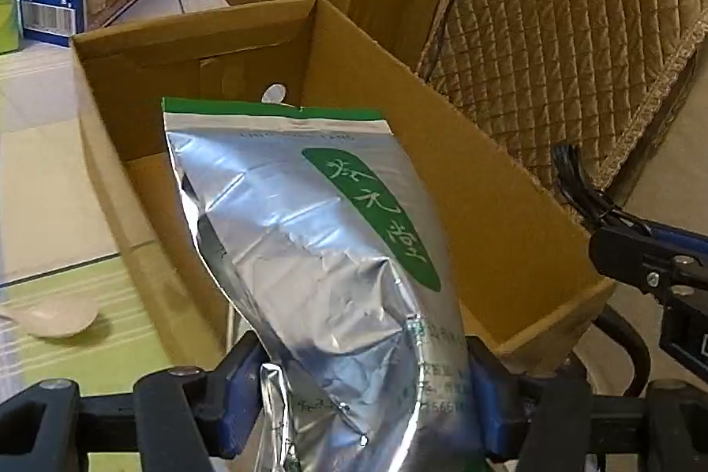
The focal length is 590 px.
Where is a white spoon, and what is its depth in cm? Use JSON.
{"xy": [58, 316], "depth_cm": 35.4}
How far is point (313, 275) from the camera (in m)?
0.132
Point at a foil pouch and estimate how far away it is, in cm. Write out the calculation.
Position in the image: (312, 219)
Endpoints: (249, 324), (451, 276)
Size in pixels = √((451 - 249)² + (324 - 276)²) = 208 px
Actual size ≈ 4.8 cm
Distance = focal length · actual size / size in pixels = 590 · 4.8 / 208 = 13.6 cm
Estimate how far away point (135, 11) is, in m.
0.652
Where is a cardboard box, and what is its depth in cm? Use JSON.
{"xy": [532, 291], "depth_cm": 36.9}
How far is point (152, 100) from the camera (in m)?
0.443
